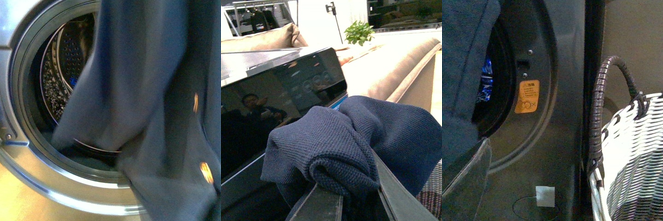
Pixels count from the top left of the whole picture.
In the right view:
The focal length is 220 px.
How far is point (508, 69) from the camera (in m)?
0.33
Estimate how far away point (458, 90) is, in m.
0.14
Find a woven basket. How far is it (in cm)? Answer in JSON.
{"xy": [645, 139], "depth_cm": 36.1}
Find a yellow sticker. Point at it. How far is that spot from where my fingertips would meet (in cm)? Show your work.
Where the fingertips would meet: at (574, 141), depth ≈ 10.0 cm
Yellow sticker: at (527, 97), depth ≈ 35.5 cm
Ahead = object depth − fingertip depth = 35.5 − 10.0 = 25.5 cm
Right of the fingertips ≈ -5.7 cm
Down from the fingertips ≈ -1.3 cm
Straight-line distance = √(ahead² + right² + down²) = √(25.5² + (-5.7)² + (-1.3)²) = 26.2 cm
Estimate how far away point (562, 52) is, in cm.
31.3
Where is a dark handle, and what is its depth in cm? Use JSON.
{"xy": [601, 106], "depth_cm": 20.0}
